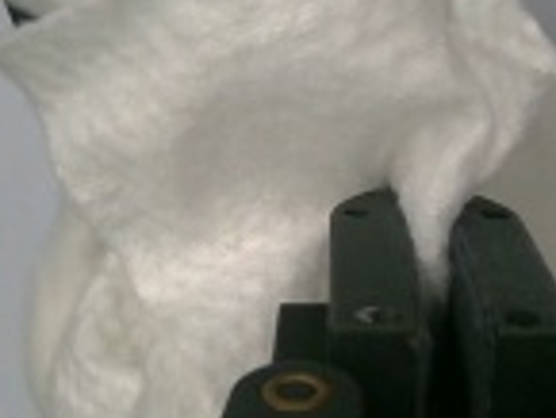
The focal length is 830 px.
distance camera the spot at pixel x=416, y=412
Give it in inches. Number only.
3.1
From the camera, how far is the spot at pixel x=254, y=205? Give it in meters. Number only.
0.121
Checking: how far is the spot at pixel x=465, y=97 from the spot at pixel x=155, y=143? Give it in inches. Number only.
1.7
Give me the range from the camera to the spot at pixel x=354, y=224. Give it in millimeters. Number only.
103
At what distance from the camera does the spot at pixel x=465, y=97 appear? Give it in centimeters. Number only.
11.2
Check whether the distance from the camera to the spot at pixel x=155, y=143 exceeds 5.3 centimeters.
Yep
